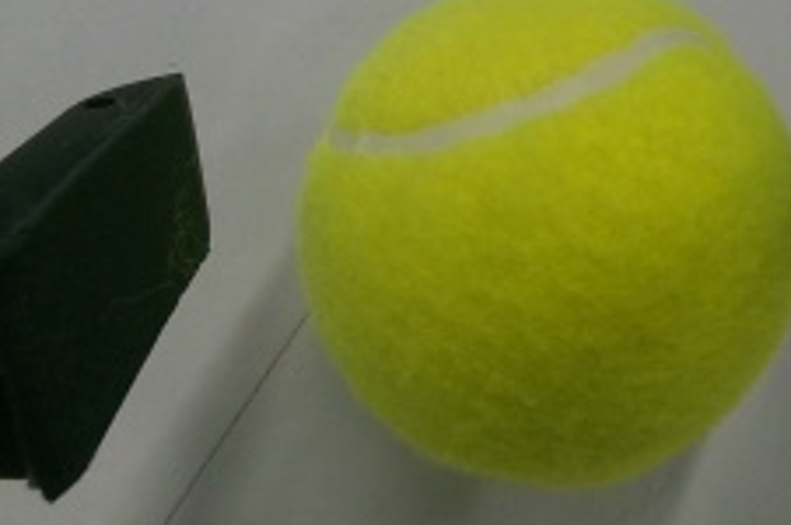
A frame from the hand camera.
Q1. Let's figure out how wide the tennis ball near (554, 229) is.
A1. 0.056 meters

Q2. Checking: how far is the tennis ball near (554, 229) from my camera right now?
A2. 0.073 meters

